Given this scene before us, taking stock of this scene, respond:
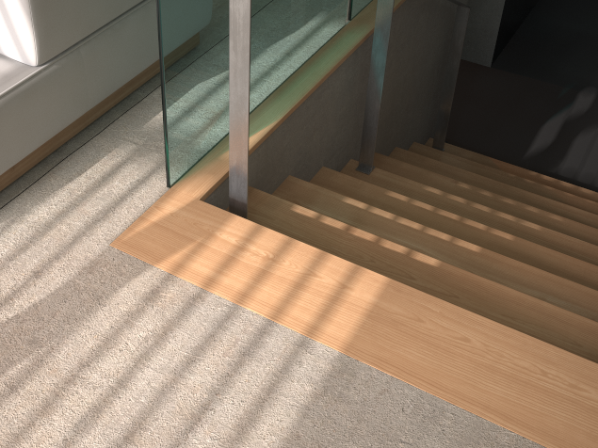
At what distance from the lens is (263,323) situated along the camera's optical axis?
2.31 meters

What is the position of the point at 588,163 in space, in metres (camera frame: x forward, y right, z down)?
(5.47, 1.85, -0.40)

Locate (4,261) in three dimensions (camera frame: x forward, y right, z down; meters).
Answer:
(2.43, -0.87, 0.11)

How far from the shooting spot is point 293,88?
10.5 feet

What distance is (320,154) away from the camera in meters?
3.59

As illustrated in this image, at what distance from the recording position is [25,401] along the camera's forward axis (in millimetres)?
2073

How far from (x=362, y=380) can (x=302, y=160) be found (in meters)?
1.40

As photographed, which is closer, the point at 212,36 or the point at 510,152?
the point at 212,36

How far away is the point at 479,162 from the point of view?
5137 millimetres

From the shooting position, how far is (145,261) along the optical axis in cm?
246

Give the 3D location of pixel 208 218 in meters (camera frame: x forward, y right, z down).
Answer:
(2.62, -0.28, -0.02)

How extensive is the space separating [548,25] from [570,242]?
3754 mm

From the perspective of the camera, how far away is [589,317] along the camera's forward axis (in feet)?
9.38

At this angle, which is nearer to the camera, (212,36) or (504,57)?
(212,36)

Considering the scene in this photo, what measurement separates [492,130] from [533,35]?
1.48 m

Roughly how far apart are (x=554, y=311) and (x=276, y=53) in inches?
51.9

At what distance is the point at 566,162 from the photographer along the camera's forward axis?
17.9 ft

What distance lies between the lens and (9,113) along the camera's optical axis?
2467 millimetres

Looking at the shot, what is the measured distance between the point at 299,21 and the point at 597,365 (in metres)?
1.64

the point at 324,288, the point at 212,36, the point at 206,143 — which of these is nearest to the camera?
the point at 324,288

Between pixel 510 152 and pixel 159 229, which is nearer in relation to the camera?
pixel 159 229

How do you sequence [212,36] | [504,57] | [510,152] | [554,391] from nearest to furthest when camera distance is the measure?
[554,391] < [212,36] < [510,152] < [504,57]

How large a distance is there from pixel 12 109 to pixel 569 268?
2121 mm
